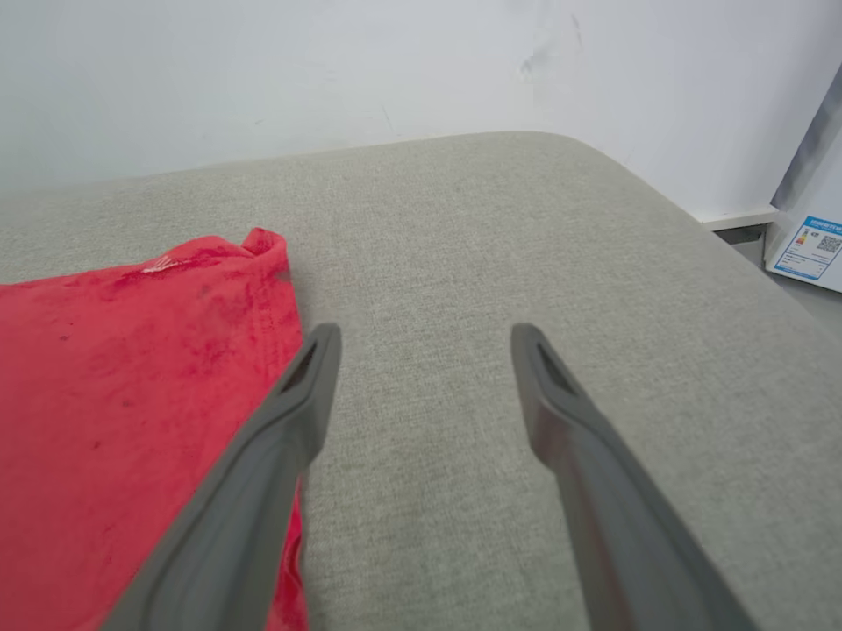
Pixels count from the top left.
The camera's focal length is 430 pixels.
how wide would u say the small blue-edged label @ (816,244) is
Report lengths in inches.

3.0 in, roughly.

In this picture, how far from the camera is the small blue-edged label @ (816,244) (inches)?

Around 27.5 in.

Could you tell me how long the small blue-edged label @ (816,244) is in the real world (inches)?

About 4.3 in, I think.

